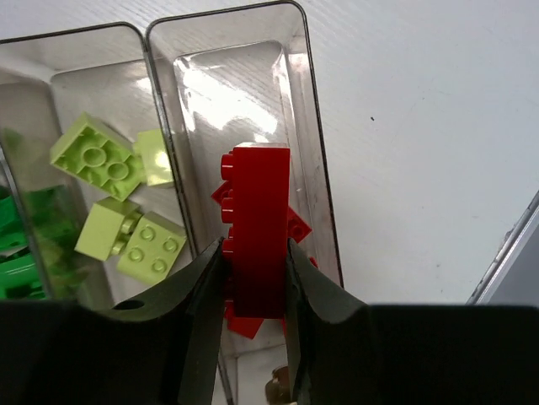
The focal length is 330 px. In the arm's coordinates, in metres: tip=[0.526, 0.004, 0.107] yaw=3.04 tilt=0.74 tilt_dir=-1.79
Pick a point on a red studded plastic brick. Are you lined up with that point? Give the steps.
Red studded plastic brick: pixel (257, 168)
Spot straight below the gripper: (255, 244)
Gap right in the picture ≈ -0.002 m
Gap up in the picture ≈ 0.035 m
Picture right, in the arm's axes = (cos(yaw), sin(yaw)) = (cos(3.04), sin(3.04)) = (-0.995, 0.101)
Picture up, in the arm's axes = (-sin(yaw), cos(yaw)) = (-0.101, -0.995)
Move = gap right · picture right + gap up · picture up = -0.002 · (-0.995, 0.101) + 0.035 · (-0.101, -0.995) = (-0.002, -0.035) m
Goal = tip + move = (0.526, 0.004) + (-0.002, -0.035) = (0.524, -0.031) m
Distance to move = √((-0.002)² + (-0.035)²) = 0.035 m
Lined up (within 0.02 m)? 0.035 ≥ 0.02, so no
